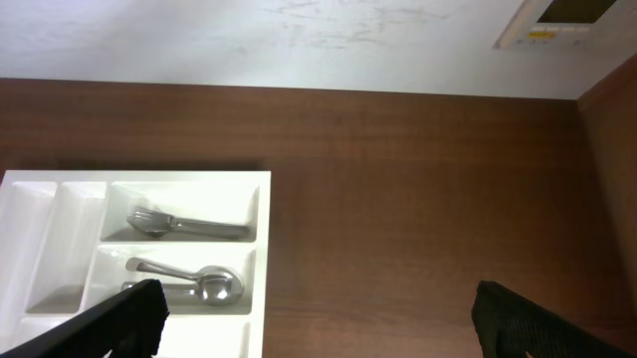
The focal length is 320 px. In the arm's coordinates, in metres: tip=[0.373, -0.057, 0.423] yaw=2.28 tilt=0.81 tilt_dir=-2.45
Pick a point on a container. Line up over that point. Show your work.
Container: at (261, 248)
Going straight down, the gripper lands at: (310, 305)
Offset right in the image ≈ -0.074 m
Offset up in the image ≈ 0.079 m
Image right, in the arm's axes = (cos(yaw), sin(yaw)) = (cos(2.28), sin(2.28)) = (-0.651, 0.759)
Image up, in the arm's axes = (-sin(yaw), cos(yaw)) = (-0.759, -0.651)
Move = offset right * image right + offset up * image up = -0.074 * (-0.651, 0.759) + 0.079 * (-0.759, -0.651) = (-0.012, -0.108) m
New position = tip + move = (0.373, -0.057) + (-0.012, -0.108) = (0.361, -0.165) m
Distance to move = sqrt((-0.012)^2 + (-0.108)^2) = 0.109 m
Lined up before moving (within 0.02 m)? 0.109 >= 0.02, so no
